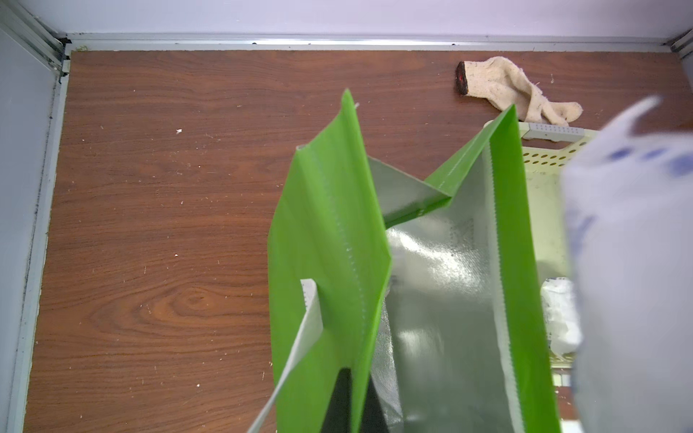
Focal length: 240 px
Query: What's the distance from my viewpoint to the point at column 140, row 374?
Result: 294 millimeters
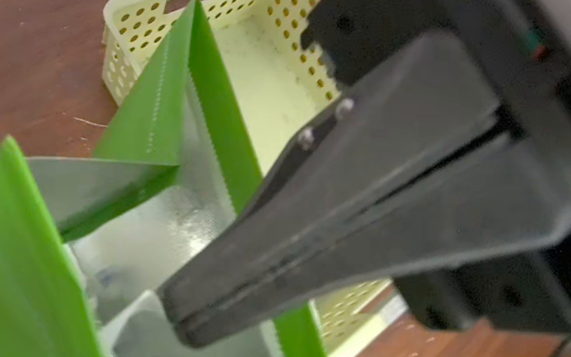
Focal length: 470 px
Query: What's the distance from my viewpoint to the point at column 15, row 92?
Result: 357 millimeters
